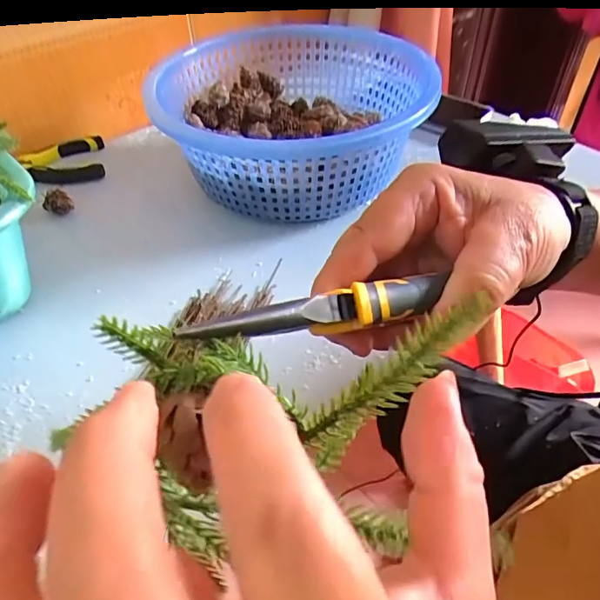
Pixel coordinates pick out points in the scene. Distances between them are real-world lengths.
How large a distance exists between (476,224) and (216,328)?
4.70 inches

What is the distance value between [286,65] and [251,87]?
0.061 m

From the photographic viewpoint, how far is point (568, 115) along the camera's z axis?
1.658 meters

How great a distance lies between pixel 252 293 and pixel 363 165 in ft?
0.488

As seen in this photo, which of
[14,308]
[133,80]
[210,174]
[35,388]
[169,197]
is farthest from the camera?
[133,80]

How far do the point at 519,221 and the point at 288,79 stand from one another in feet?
1.513

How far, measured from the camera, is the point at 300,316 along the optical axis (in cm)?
16.2

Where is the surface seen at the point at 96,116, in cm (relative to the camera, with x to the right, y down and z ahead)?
(-25.1, -22.5, 60.7)

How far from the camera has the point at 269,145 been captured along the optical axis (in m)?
0.381

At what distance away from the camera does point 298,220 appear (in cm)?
46.9

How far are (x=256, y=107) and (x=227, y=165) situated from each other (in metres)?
0.150

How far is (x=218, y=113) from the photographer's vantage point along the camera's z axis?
526mm

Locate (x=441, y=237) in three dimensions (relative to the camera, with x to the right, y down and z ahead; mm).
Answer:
(60, -27, 211)

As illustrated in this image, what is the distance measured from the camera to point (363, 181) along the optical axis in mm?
451

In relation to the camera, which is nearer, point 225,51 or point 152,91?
point 152,91

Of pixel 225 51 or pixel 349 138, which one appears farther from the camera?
pixel 225 51

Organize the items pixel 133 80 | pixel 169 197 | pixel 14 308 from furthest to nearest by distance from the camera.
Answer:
pixel 133 80 > pixel 169 197 > pixel 14 308

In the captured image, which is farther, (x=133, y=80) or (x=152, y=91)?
(x=133, y=80)

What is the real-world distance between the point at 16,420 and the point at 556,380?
2.987 feet

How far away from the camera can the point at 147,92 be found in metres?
0.456

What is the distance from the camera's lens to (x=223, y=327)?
145mm

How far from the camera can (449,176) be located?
8.32 inches

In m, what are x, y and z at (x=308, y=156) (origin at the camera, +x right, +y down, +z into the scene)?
(0.007, -0.114, 0.390)
